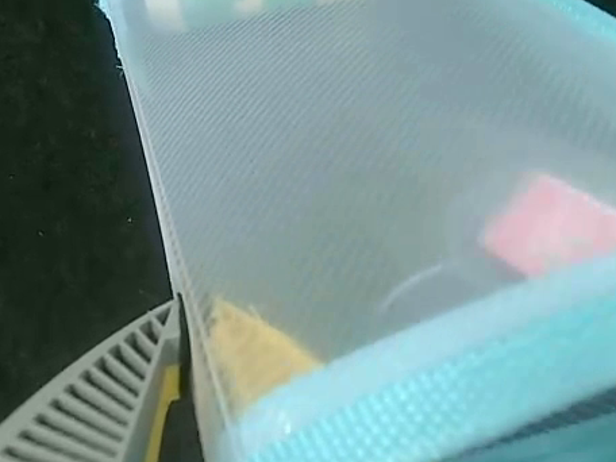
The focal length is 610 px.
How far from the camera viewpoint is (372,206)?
0.161 meters

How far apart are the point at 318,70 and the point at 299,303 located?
0.250ft

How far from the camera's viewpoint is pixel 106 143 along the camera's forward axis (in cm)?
21.8

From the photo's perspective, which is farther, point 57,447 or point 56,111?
point 56,111

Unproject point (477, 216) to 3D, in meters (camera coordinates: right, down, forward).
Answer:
(0.043, -0.004, 0.161)

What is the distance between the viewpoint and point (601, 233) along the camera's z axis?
159 mm

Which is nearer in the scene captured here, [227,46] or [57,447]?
[57,447]

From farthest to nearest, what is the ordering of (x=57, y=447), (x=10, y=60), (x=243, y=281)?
(x=10, y=60) > (x=243, y=281) > (x=57, y=447)

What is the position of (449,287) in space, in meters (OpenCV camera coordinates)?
(0.033, 0.013, 0.149)

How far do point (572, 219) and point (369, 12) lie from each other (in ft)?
0.288

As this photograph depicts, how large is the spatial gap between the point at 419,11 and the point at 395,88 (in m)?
0.032

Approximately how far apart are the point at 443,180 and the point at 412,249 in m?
0.024

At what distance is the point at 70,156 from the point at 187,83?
0.211ft

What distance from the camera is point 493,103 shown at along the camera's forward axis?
0.181m

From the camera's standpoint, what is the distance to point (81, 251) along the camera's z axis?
0.710 ft

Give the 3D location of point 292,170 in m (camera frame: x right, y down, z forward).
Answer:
(-0.004, -0.016, 0.166)

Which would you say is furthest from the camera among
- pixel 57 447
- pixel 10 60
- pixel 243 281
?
pixel 10 60

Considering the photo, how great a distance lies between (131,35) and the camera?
18.9 centimetres

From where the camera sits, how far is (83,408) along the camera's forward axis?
81mm

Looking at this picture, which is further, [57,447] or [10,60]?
[10,60]

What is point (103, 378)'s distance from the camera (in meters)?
0.088

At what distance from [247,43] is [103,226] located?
0.084 metres

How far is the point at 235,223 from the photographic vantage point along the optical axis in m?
0.156
